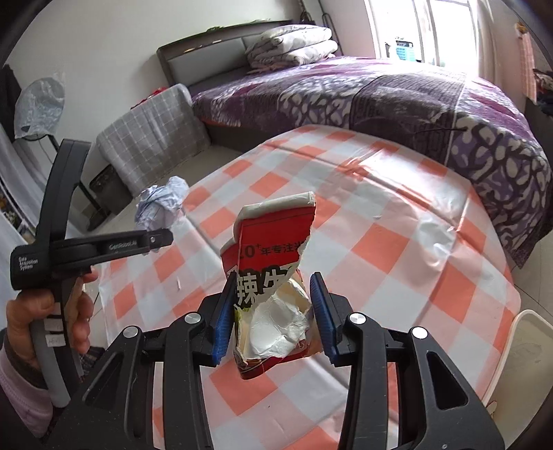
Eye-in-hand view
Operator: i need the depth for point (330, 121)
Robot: about 522 millimeters
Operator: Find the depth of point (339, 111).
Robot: about 487 millimeters
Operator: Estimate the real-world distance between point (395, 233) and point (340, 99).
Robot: about 412 millimeters
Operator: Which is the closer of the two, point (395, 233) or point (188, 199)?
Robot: point (395, 233)
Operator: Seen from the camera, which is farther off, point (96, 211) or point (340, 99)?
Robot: point (96, 211)
